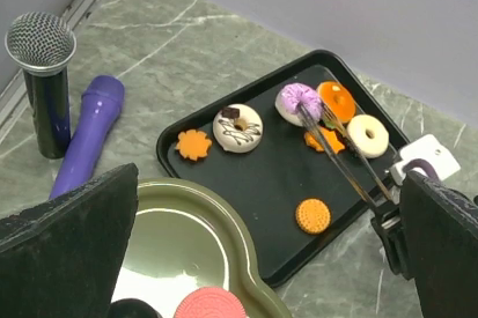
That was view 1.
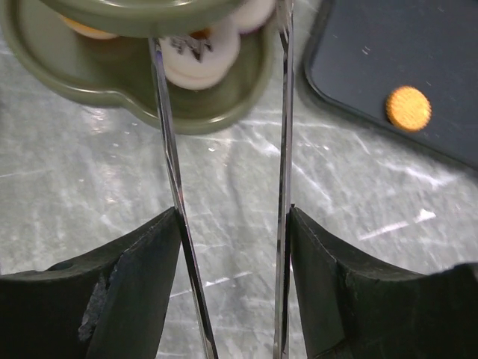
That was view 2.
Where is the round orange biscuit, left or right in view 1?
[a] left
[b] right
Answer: [b]
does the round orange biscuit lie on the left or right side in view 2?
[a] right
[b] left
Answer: [a]
